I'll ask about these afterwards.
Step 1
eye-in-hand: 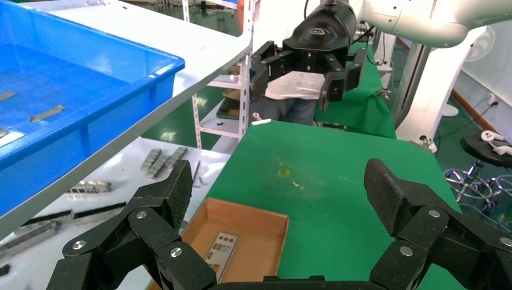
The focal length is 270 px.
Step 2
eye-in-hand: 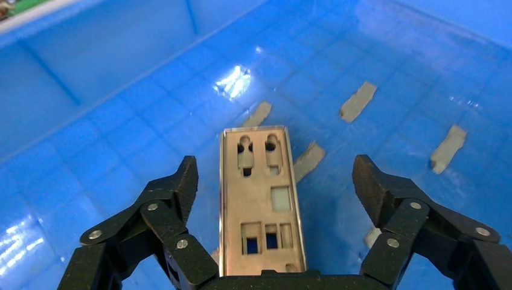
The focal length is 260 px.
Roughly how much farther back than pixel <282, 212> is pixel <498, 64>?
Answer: approximately 3.1 in
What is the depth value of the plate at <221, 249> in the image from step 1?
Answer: approximately 20.2 in
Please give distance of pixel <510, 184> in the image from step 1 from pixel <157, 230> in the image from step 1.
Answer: approximately 106.3 in
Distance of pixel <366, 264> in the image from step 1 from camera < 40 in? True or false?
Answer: true
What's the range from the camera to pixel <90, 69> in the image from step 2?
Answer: approximately 8.4 in
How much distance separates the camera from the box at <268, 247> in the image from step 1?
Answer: approximately 21.1 in
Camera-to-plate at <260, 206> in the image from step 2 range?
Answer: approximately 6.4 in
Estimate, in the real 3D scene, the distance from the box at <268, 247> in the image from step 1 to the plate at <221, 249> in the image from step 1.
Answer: approximately 3.6 in
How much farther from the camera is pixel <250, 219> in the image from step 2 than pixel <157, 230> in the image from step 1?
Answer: 2.3 in
